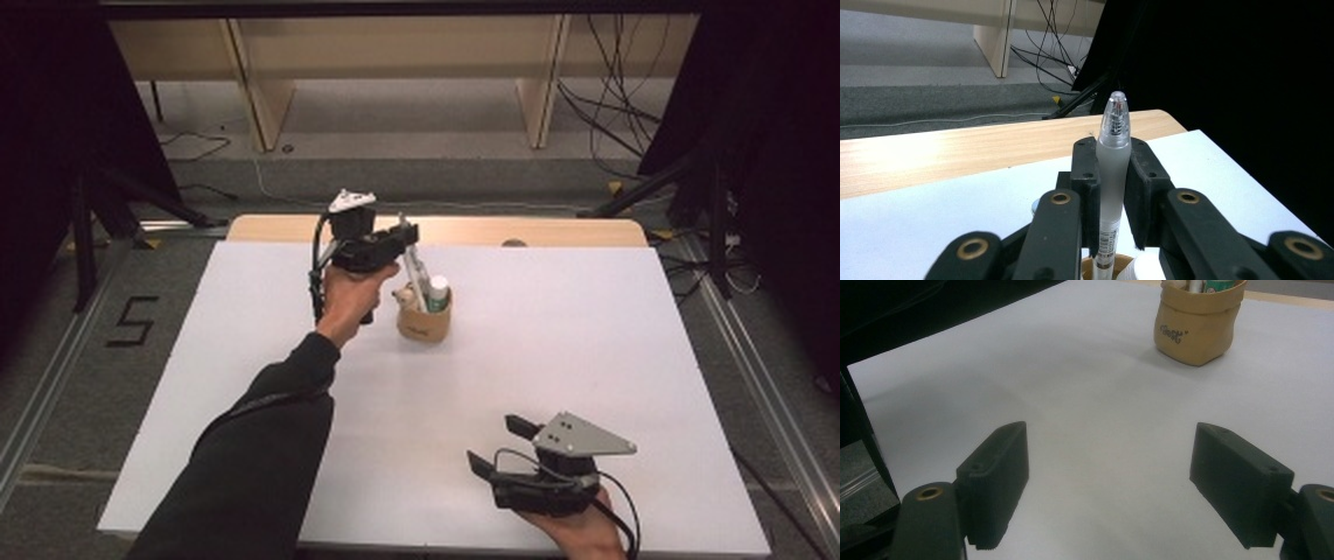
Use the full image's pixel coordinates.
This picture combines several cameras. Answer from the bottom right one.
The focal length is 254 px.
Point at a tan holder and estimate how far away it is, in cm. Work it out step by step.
Position in the image: (1197, 330)
Opposite edges: (1158, 311), (1233, 325)
Span in the image = √((1233 − 1158)² + (325 − 311)²) = 76 px
True span ≈ 7.6 cm
Distance = focal length × true span / span in the image = 254 × 7.6 / 76 = 25.4 cm
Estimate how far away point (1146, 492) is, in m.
0.177
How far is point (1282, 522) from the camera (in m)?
0.066
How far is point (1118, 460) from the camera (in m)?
0.201
